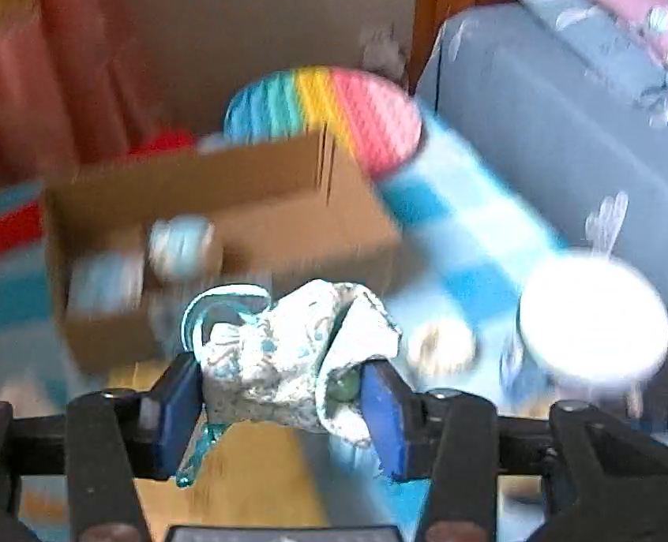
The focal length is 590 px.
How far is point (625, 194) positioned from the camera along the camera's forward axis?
78.4cm

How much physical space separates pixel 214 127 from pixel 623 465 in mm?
1300

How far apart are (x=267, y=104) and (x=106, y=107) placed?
0.23 meters

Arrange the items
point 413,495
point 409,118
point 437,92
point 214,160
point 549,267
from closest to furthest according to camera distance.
point 413,495 → point 549,267 → point 214,160 → point 409,118 → point 437,92

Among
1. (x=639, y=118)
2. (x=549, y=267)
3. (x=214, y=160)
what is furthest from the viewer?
(x=639, y=118)

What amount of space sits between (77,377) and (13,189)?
0.23 meters

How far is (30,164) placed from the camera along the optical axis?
0.56 meters

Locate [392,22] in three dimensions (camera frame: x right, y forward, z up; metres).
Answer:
(0.146, 1.291, 0.580)

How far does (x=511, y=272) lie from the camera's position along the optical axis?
0.45 m

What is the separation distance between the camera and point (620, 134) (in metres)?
0.81

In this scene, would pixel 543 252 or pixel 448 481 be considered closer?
pixel 448 481

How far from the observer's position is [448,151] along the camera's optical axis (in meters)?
0.56

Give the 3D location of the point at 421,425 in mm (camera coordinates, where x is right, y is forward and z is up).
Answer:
(16, 104, -28)

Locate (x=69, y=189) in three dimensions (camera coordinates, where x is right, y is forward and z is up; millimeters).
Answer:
(-194, 399, 58)

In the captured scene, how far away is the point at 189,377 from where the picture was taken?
0.424 feet

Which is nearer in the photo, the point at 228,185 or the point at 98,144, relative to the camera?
the point at 228,185

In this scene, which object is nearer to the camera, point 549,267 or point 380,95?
point 549,267

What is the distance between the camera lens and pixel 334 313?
14.6 centimetres

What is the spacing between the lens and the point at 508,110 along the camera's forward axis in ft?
3.24

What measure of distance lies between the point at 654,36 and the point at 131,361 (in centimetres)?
97.0

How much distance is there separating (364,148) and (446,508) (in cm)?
48.9

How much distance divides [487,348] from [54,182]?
1.085 ft

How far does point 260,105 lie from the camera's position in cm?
58.5
